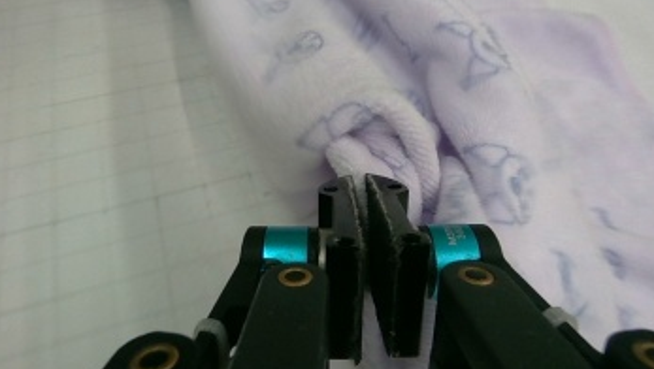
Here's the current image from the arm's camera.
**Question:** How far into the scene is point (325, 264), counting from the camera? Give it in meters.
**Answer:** It's roughly 0.082 m from the lens.

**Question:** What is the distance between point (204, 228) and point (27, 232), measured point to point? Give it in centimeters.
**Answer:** approx 8.2 cm

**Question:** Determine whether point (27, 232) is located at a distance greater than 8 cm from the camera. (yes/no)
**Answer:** yes

